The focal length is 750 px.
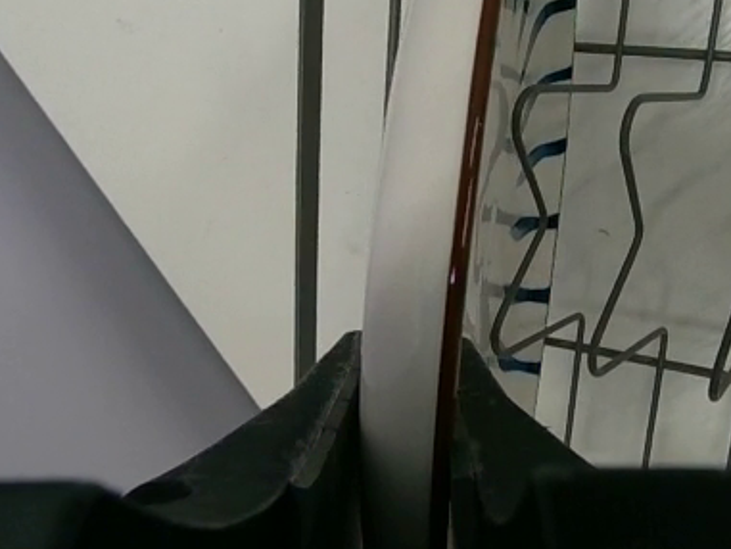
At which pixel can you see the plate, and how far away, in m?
(442, 179), 0.094 m

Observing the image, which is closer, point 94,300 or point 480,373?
point 480,373

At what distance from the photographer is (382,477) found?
98 millimetres

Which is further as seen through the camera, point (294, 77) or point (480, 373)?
point (294, 77)

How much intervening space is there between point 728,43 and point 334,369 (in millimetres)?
200

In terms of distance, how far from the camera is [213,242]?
1.242 ft

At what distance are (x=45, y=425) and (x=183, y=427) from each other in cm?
6.9

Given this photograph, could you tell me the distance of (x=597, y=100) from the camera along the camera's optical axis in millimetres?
269

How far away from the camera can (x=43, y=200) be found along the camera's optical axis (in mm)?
429

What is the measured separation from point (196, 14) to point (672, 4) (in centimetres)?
21.0

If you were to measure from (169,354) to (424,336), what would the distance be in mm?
341

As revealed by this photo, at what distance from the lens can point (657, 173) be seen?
10.48 inches

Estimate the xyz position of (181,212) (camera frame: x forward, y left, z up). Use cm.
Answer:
(38.3, 9.1, 3.1)

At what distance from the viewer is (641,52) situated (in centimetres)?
25.6

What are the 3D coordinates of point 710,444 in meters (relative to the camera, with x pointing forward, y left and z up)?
(0.278, -0.133, -0.066)

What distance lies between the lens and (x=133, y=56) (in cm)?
37.2

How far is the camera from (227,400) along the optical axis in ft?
1.331

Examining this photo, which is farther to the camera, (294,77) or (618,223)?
(294,77)
